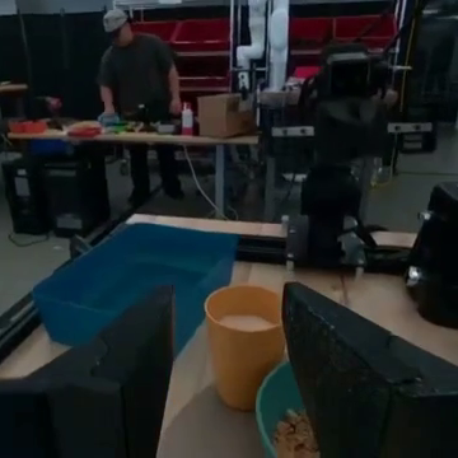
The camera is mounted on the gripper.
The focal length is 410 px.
1. Compared with the cup, is the teal bowl @ (279,395) down or up in the picture? Format: JSON
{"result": "down"}
2. which direction should the gripper slide sideways so it gets farther from the teal bowl @ (279,395)? Format: JSON
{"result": "left"}
3. I need the cup lined up with the gripper without moving the gripper. Should I move it left or right, as it appears in the image? Format: JSON
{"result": "left"}
